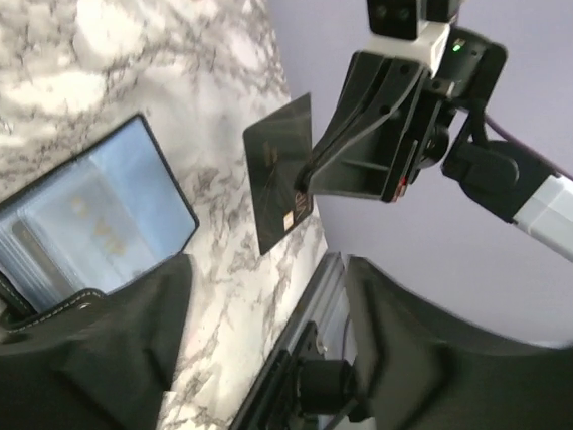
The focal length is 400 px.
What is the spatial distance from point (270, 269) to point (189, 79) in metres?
0.23

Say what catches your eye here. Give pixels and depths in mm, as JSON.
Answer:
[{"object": "dark card", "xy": [275, 186], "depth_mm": 222}, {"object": "counter", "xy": [81, 40], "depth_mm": 255}]

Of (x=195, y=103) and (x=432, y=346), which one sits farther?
(x=195, y=103)

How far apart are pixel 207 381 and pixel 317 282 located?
323 mm

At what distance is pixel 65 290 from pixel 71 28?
167mm

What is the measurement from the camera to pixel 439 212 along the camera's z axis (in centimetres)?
66.4

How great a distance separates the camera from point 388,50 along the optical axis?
0.29 metres

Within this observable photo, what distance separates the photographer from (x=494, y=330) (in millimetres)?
703

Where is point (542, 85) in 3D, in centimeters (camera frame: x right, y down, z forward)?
(36.6, -18.5, 55.8)

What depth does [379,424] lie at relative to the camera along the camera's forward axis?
3.93 inches

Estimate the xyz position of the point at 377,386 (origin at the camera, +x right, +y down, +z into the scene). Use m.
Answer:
(0.024, 0.045, 0.102)

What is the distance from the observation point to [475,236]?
2.165ft

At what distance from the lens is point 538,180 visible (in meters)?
0.32

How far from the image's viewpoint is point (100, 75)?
0.27 m

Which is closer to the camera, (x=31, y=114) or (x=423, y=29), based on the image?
(x=31, y=114)

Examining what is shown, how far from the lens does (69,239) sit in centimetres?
20.3

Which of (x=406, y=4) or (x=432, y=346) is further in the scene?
(x=406, y=4)

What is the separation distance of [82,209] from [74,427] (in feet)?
0.56
